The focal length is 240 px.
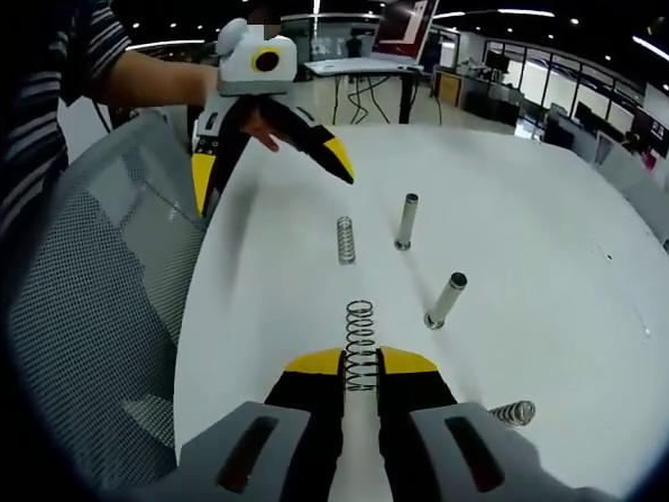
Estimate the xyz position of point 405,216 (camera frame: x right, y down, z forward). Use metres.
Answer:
(0.062, -0.030, 0.199)

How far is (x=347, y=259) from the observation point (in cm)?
21.5

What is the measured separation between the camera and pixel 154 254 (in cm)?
20.2

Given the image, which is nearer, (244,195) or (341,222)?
(341,222)

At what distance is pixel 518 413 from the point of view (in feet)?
0.23

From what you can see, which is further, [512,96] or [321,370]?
[512,96]

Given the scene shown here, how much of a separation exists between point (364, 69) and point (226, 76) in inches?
15.29

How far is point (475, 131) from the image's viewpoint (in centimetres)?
50.9

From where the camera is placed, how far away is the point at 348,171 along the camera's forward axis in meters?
0.21

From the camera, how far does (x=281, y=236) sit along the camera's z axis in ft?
0.81

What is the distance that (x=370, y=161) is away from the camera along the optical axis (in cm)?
36.0

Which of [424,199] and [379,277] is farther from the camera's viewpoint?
[424,199]

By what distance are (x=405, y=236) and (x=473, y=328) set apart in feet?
0.34

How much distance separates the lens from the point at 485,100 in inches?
133.22

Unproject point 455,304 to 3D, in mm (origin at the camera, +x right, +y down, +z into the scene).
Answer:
(101, 46, 179)

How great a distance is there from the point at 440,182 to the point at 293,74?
0.807ft

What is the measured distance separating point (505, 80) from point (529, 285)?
19.092ft

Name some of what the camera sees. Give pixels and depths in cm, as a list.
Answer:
- spring (360, 338): 16.6 cm
- pins (445, 301): 14.2 cm
